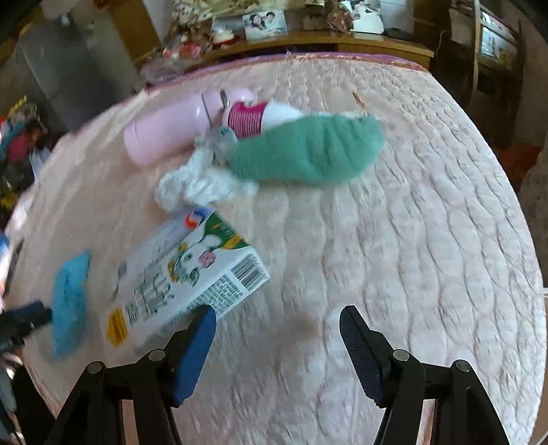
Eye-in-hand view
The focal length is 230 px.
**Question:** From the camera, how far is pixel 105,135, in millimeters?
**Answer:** 475 millimeters from the camera.

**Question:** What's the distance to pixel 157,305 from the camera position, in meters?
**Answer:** 0.121 meters or so.

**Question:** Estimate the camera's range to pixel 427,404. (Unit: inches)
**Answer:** Approximately 3.2 inches.

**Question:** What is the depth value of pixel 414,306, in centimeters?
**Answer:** 12.2 centimeters from the camera.

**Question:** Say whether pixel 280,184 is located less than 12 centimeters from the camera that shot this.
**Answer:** no

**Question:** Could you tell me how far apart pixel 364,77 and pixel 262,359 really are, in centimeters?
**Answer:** Roughly 45.9 centimeters in a straight line.

